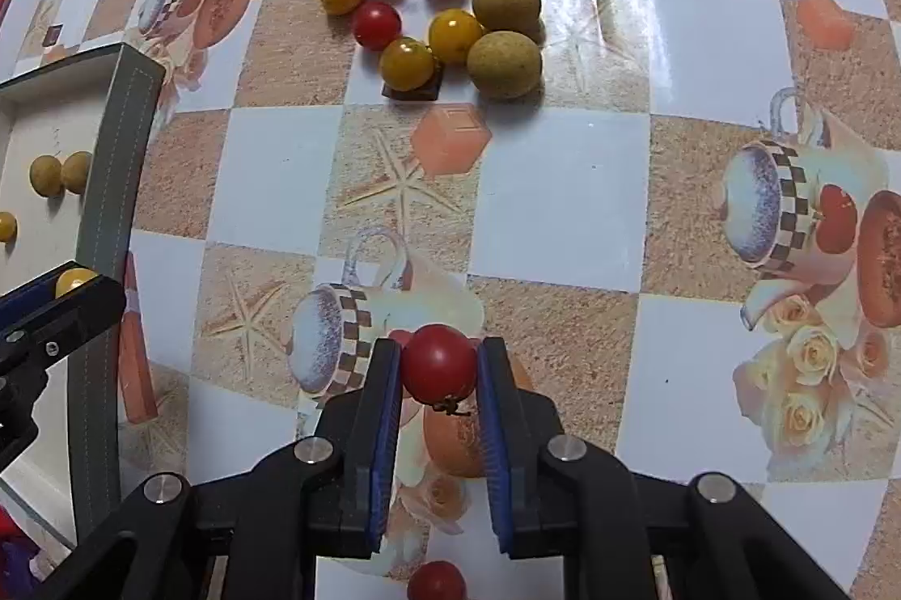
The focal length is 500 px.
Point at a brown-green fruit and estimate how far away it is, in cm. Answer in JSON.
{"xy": [504, 66], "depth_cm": 16.8}
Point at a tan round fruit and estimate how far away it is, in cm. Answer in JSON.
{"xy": [45, 169], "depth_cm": 24.0}
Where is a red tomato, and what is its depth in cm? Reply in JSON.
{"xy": [437, 589], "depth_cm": 14.9}
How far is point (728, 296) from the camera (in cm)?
15.3
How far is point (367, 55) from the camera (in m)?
0.209
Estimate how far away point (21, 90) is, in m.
0.275
